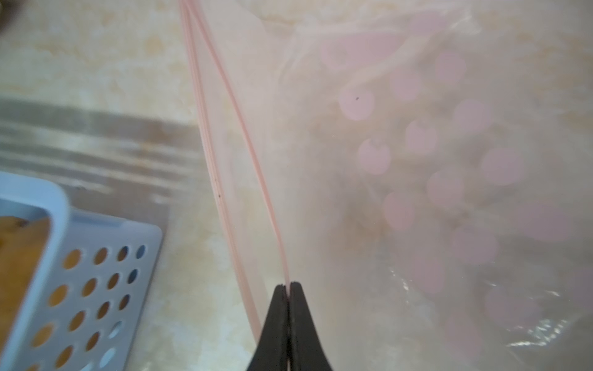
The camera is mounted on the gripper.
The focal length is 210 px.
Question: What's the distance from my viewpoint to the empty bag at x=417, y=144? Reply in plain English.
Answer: The range from the camera to the empty bag at x=417, y=144 is 0.167 metres.

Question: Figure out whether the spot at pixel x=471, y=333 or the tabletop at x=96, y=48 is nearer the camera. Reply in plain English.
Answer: Between the tabletop at x=96, y=48 and the spot at pixel x=471, y=333, the one that comes first in depth is the spot at pixel x=471, y=333.

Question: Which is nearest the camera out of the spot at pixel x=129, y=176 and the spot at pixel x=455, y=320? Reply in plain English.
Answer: When the spot at pixel x=129, y=176 and the spot at pixel x=455, y=320 are compared by distance to the camera, the closer is the spot at pixel x=455, y=320.

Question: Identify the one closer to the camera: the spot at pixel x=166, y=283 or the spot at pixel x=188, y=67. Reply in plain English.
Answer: From the camera's viewpoint, the closer of the spot at pixel x=166, y=283 and the spot at pixel x=188, y=67 is the spot at pixel x=166, y=283.

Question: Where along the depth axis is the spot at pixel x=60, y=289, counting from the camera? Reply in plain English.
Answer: The spot at pixel x=60, y=289 appears at a camera distance of 0.097 metres.

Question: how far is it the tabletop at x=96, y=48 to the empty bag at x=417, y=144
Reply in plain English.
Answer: The actual distance between the tabletop at x=96, y=48 and the empty bag at x=417, y=144 is close to 0.323 metres.

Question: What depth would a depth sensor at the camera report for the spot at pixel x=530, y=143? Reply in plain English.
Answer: The spot at pixel x=530, y=143 appears at a camera distance of 0.162 metres.

